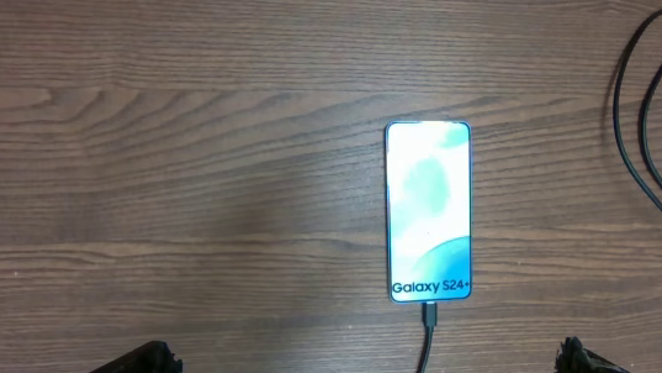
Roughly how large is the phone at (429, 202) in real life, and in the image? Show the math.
Actual span ≈ 15.6 cm
Endpoints: (429, 121), (429, 300)
Span in the image = 300 − 121 = 179 px
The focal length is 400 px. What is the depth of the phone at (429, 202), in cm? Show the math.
Distance from the camera = focal length × actual span ÷ span in the image = 400 × 15.6 ÷ 179 = 34.9 cm
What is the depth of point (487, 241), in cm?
37.0
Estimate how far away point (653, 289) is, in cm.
39.7
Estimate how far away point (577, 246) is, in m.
0.38
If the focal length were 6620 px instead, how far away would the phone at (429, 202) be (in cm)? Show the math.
Distance from the camera = focal length × actual span ÷ span in the image = 6620 × 15.6 ÷ 179 = 576.9 cm
